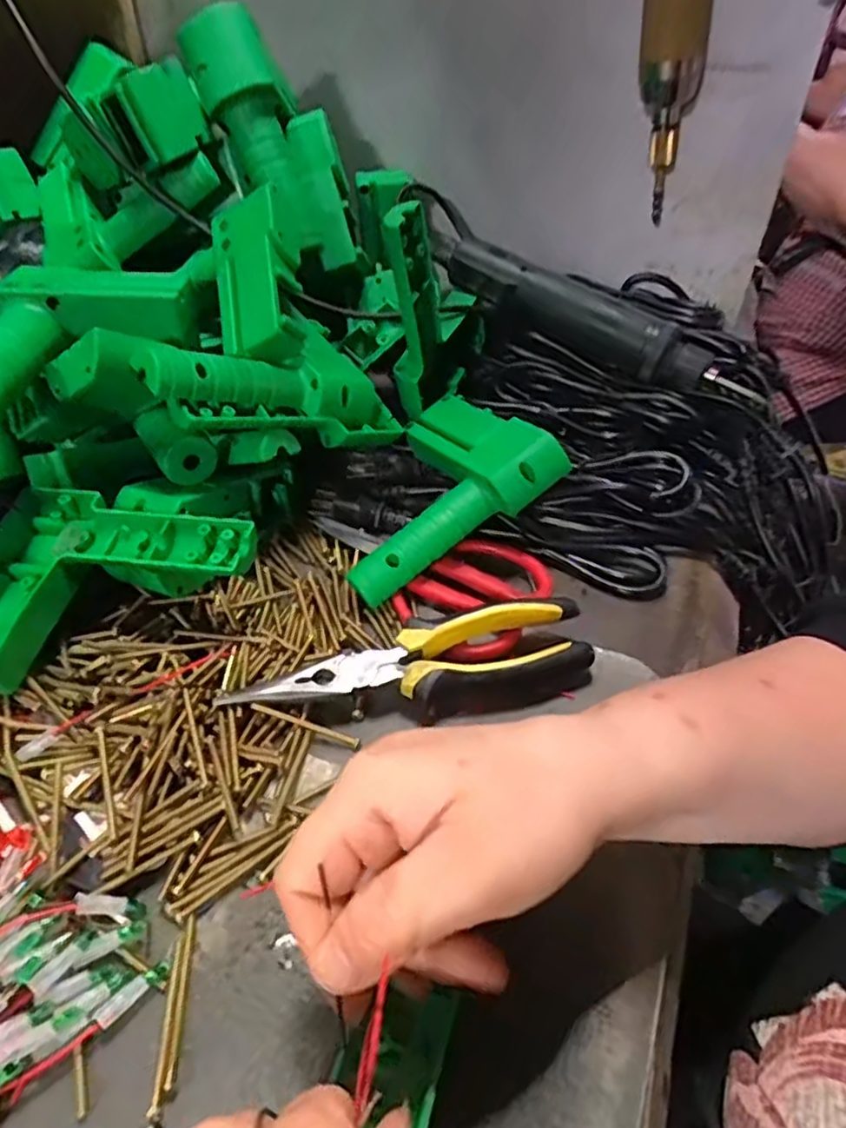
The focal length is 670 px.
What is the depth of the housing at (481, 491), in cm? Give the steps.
Edge pixels: (348, 581), (558, 441)
Physical span parallel to the image plane ≈ 16.1 cm
Apparent span = √((558 − 348)² + (581 − 441)²) = 252 px
Distance from the camera = focal length × physical span / apparent span = 670 × 16.1 / 252 = 42.8 cm
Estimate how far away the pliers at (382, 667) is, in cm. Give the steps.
Edge pixels: (214, 703), (578, 613)
Physical span parallel to the image plane ≈ 19.9 cm
Apparent span = √((578 − 214)² + (703 − 613)²) = 375 px
Distance from the camera = focal length × physical span / apparent span = 670 × 19.9 / 375 = 35.6 cm
